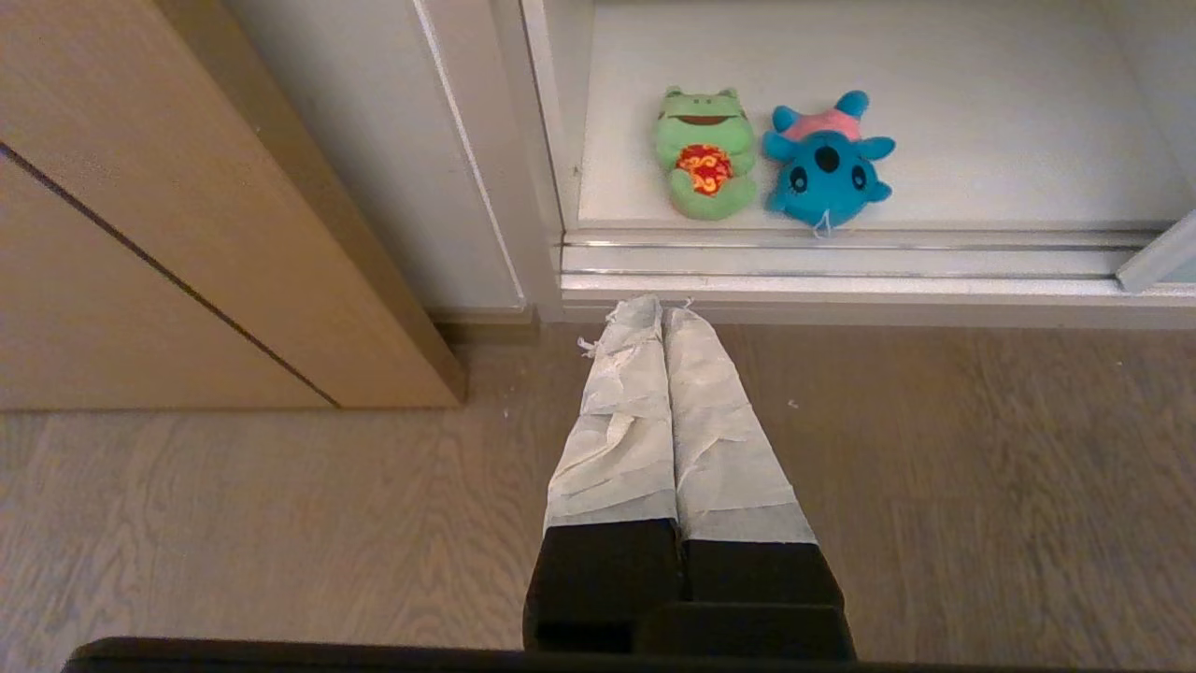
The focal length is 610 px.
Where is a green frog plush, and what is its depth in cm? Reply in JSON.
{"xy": [704, 129], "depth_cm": 75.1}
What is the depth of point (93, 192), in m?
0.383
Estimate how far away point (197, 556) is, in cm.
72.5
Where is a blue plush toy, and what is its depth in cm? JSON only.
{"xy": [828, 185], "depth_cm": 70.6}
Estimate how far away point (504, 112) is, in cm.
48.9
